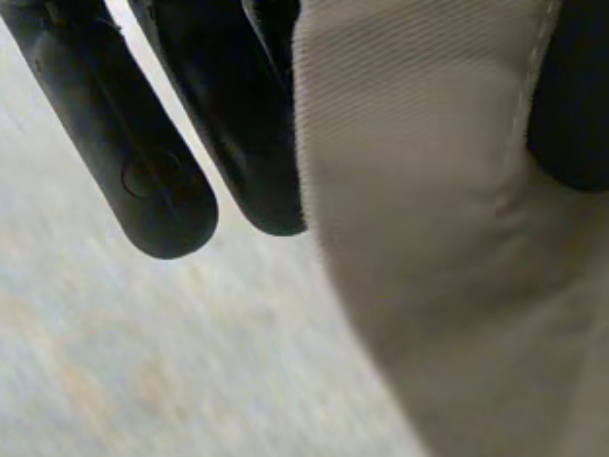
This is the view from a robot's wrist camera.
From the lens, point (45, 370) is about 676 mm away.
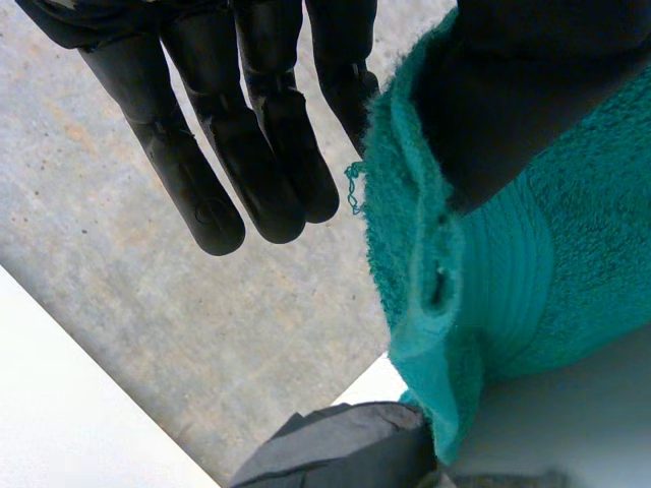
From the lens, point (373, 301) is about 653 mm away.
